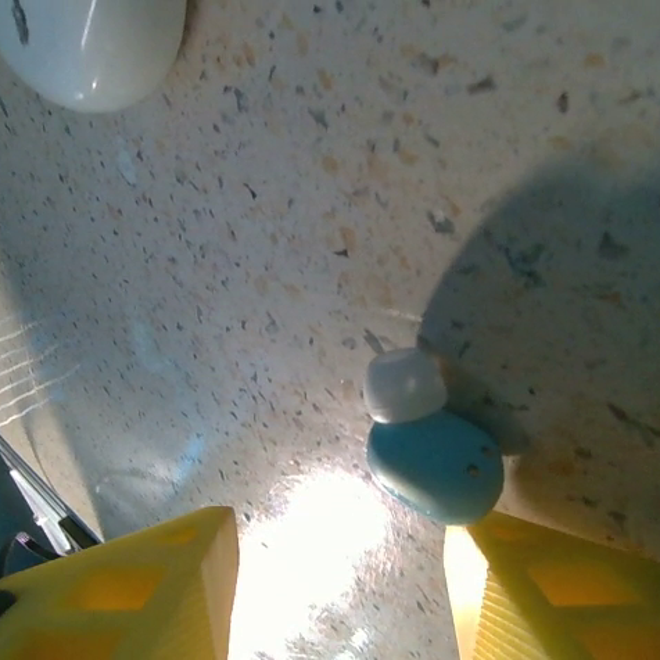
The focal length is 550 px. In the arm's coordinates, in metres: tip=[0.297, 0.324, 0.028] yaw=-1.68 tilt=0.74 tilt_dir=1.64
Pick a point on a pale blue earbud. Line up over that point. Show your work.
Pale blue earbud: pixel (438, 463)
Where the gripper would land: (401, 477)
Offset right in the image: about 0.013 m
Offset up in the image: about 0.023 m
Image right, in the arm's axes = (cos(yaw), sin(yaw)) = (cos(-1.68), sin(-1.68)) = (-0.109, -0.994)
Image up, in the arm's axes = (-sin(yaw), cos(yaw)) = (0.994, -0.109)
Move = offset right * image right + offset up * image up = 0.013 * (-0.109, -0.994) + 0.023 * (0.994, -0.109) = (0.021, -0.015) m
Target = tip + move = (0.297, 0.324) + (0.021, -0.015) = (0.318, 0.309) m
Distance to move = sqrt(0.021^2 + (-0.015)^2) = 0.026 m
Lined up before moving (within 0.02 m)? 0.026 >= 0.02, so no
